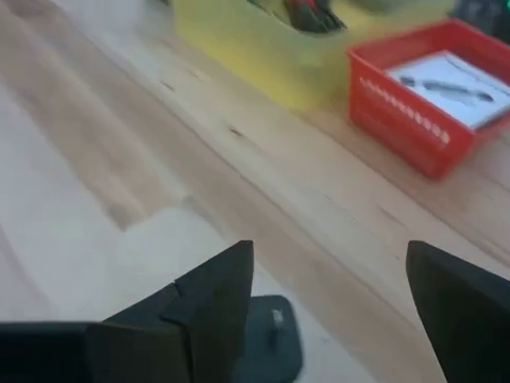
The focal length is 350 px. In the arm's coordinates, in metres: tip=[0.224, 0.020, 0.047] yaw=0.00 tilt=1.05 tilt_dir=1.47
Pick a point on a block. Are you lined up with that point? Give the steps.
Block: pixel (272, 334)
Going straight down, the gripper lands at: (291, 329)
Error right in the image ≈ -0.014 m
Error up in the image ≈ -0.016 m
Image right, in the arm's axes = (cos(yaw), sin(yaw)) = (cos(0.00), sin(0.00)) = (1.000, 0.000)
Image up, in the arm's axes = (-sin(yaw), cos(yaw)) = (0.000, 1.000)
Move = error right · image right + error up · image up = -0.014 · (1.000, 0.000) + (-0.016) · (0.000, 1.000) = (-0.014, -0.016) m
New position = tip + move = (0.224, 0.020) + (-0.014, -0.016) = (0.210, 0.004) m
Length of the move = √((-0.014)² + (-0.016)²) = 0.021 m
Lined up (within 0.02 m)? 0.021 ≥ 0.02, so no
